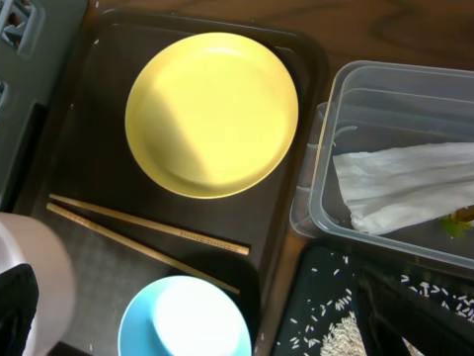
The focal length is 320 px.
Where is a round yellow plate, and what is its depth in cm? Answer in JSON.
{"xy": [211, 109], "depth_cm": 36.1}
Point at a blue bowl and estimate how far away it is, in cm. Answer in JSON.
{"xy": [137, 315], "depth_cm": 31.1}
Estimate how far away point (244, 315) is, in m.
0.317
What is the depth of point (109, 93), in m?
0.395
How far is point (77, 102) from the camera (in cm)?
40.2
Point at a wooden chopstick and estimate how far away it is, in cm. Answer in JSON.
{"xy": [207, 240], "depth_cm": 33.8}
